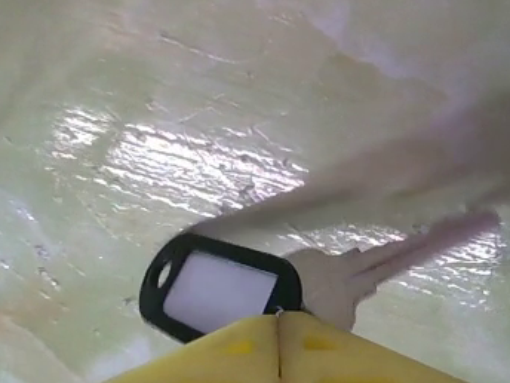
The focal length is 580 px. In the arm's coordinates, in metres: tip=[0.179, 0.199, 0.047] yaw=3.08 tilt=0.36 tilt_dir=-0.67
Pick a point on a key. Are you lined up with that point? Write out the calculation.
Key: pixel (338, 282)
Going straight down, the gripper lands at: (325, 245)
Offset right in the image ~ 0.003 m
Offset up in the image ~ -0.009 m
Image right, in the arm's axes = (cos(yaw), sin(yaw)) = (cos(3.08), sin(3.08)) = (-0.998, 0.062)
Image up, in the arm's axes = (-sin(yaw), cos(yaw)) = (-0.062, -0.998)
Move = offset right * image right + offset up * image up = 0.003 * (-0.998, 0.062) + (-0.009) * (-0.062, -0.998) = (-0.002, 0.009) m
Goal = tip + move = (0.179, 0.199) + (-0.002, 0.009) = (0.177, 0.208) m
Distance to move = sqrt((-0.002)**2 + 0.009**2) = 0.009 m
Lined up (within 0.02 m)? 0.009 < 0.02, so yes
